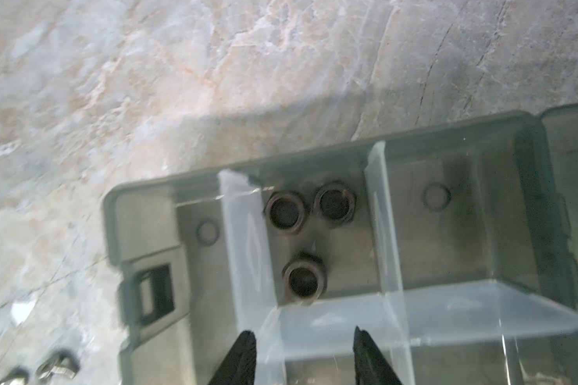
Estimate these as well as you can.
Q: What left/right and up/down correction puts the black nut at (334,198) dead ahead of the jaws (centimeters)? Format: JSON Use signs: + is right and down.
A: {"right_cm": 2.2, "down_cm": -2.1}
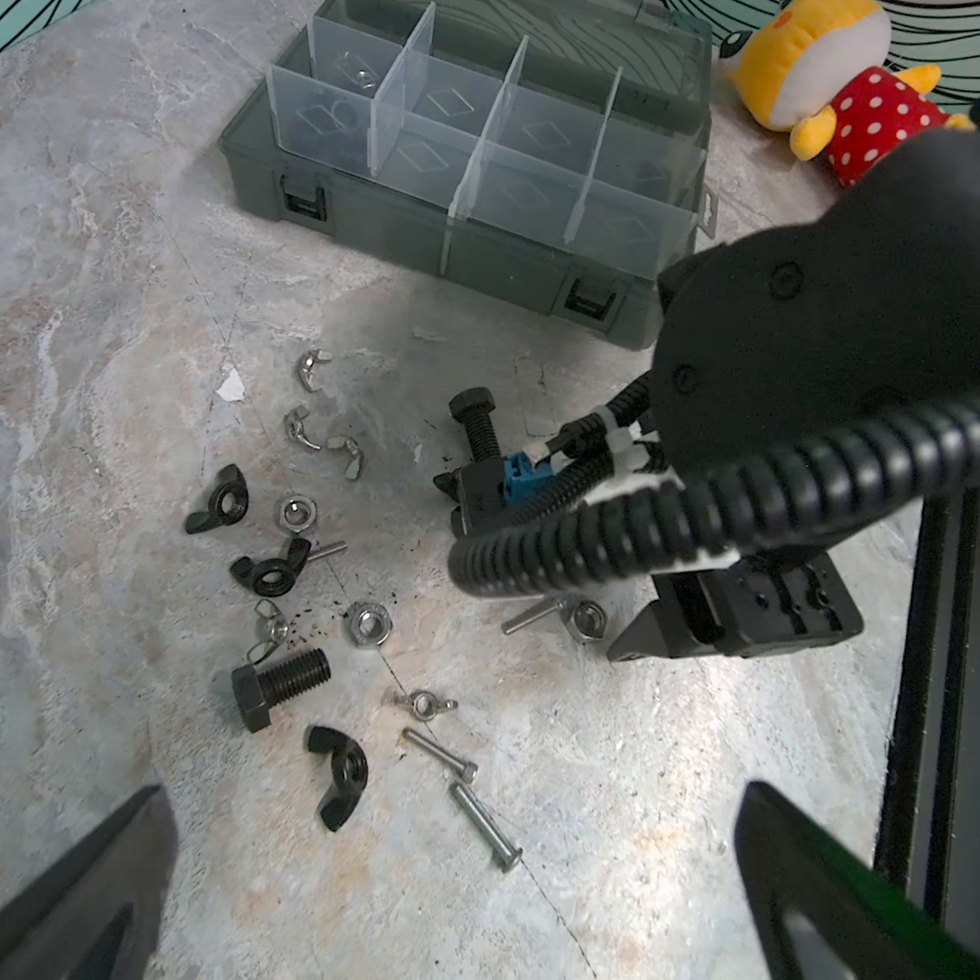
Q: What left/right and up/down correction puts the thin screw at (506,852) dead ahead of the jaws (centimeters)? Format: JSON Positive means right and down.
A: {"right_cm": 2.0, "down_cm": 16.2}
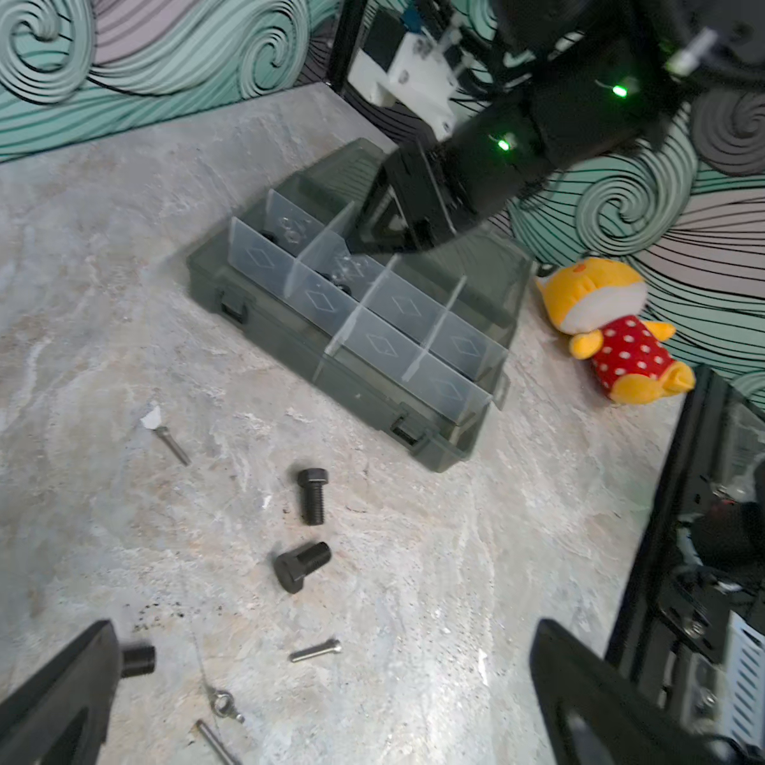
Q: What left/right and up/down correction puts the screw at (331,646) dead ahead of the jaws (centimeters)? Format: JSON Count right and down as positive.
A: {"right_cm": 0.4, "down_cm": 20.1}
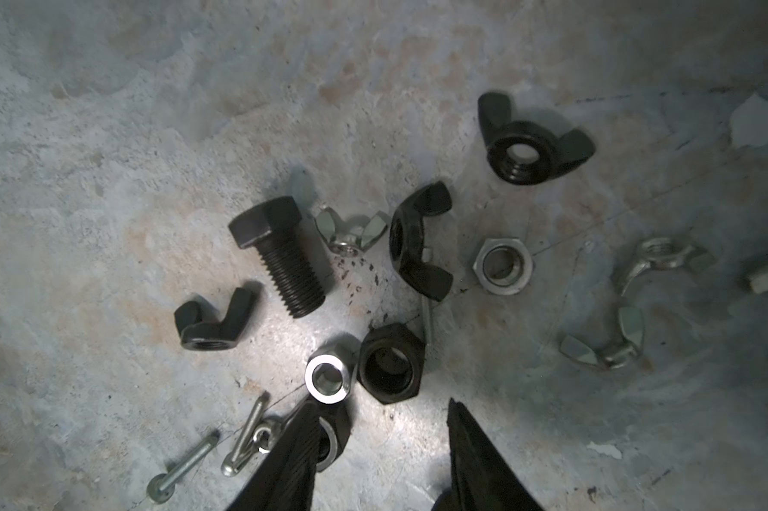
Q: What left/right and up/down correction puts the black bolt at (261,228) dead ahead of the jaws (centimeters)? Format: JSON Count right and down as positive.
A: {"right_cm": -3.7, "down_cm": -5.2}
